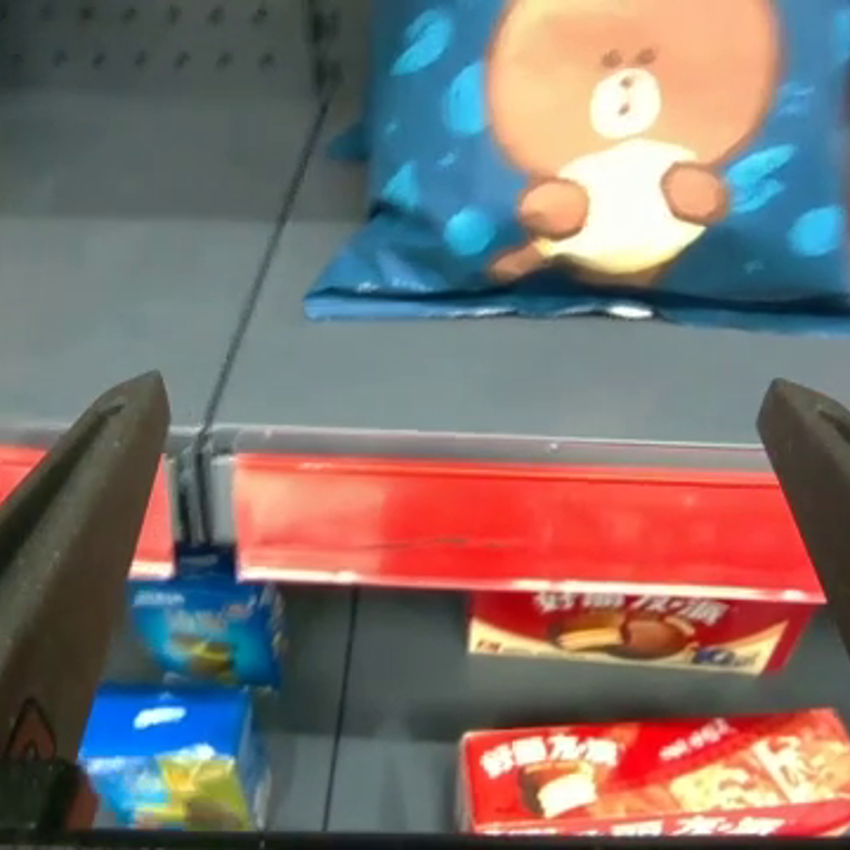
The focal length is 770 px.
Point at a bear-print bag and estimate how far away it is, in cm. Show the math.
Pixel: (610, 140)
Endpoints: (369, 167), (846, 167)
Size in the image = 846 - 369 = 477 px
Physical size ≈ 17.0 cm
Distance from the camera = focal length × physical size / size in the image = 770 × 17.0 / 477 = 27.4 cm
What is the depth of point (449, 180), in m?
0.266
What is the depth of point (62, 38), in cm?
45.0
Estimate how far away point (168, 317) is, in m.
0.292
